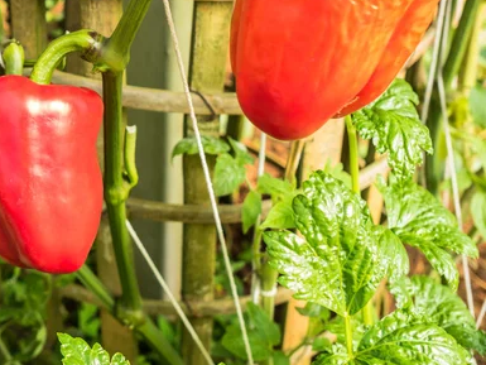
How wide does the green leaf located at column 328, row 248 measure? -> Probably around 5 cm.
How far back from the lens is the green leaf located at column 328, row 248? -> It's roughly 57 cm from the lens.
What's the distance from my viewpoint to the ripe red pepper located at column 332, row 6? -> Roughly 50 cm.
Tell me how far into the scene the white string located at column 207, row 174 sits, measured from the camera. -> 63 cm or so.
